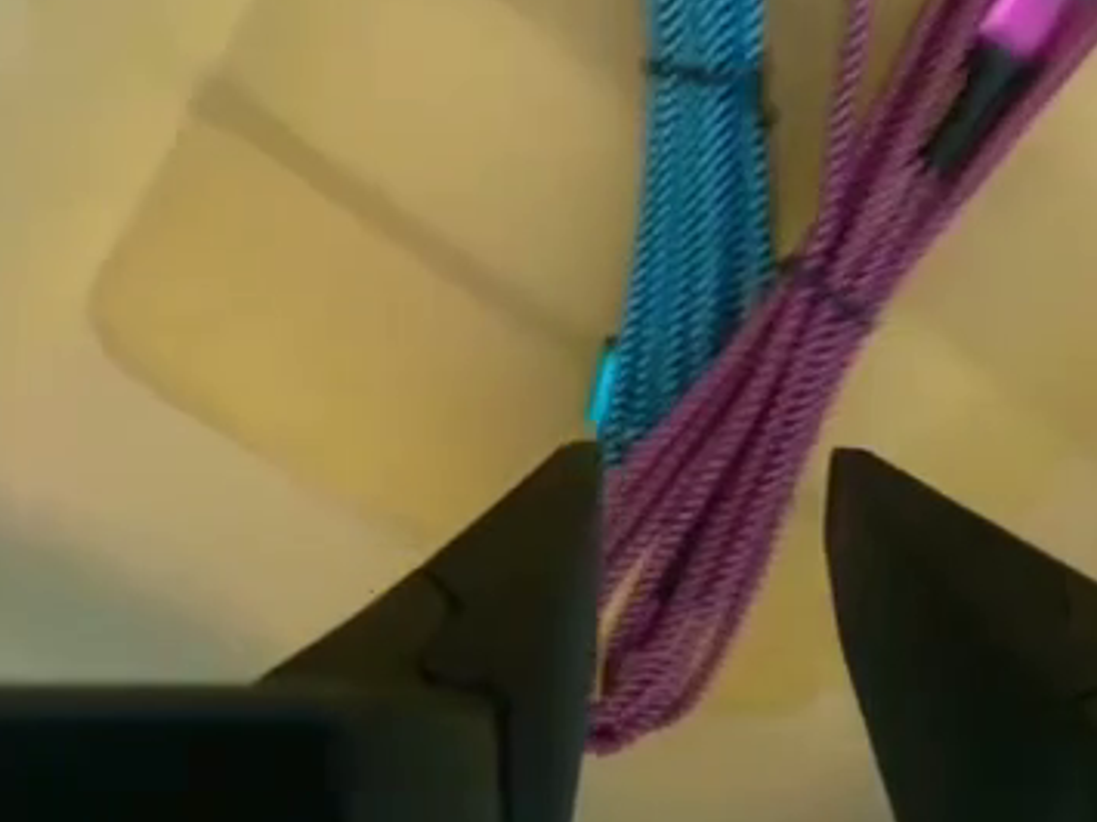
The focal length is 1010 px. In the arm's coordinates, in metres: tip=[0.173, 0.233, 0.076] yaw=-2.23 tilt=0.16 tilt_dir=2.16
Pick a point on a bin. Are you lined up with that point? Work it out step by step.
Bin: at (199, 360)
Going straight down, the gripper lands at: (707, 223)
Offset right in the picture: about -0.098 m
Offset up in the picture: about -0.033 m
Picture right, in the arm's axes = (cos(yaw), sin(yaw)) = (cos(-2.23), sin(-2.23)) = (-0.612, -0.790)
Picture up, in the arm's axes = (-sin(yaw), cos(yaw)) = (0.790, -0.612)
Move = offset right * picture right + offset up * picture up = -0.098 * (-0.612, -0.790) + (-0.033) * (0.790, -0.612) = (0.034, 0.098) m
Goal = tip + move = (0.173, 0.233) + (0.034, 0.098) = (0.207, 0.331) m
Distance to move = sqrt(0.034^2 + 0.098^2) = 0.104 m
Lined up (within 0.02 m)? 0.104 >= 0.02, so no
